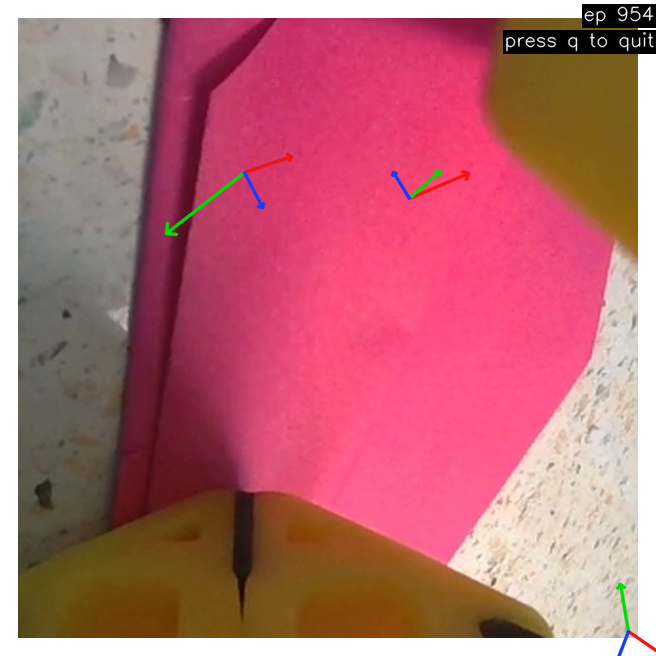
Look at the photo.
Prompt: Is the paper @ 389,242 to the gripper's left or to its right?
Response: Right.

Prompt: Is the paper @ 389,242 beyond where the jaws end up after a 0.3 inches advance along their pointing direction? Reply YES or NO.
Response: YES.

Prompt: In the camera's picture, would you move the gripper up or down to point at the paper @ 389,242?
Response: Up.

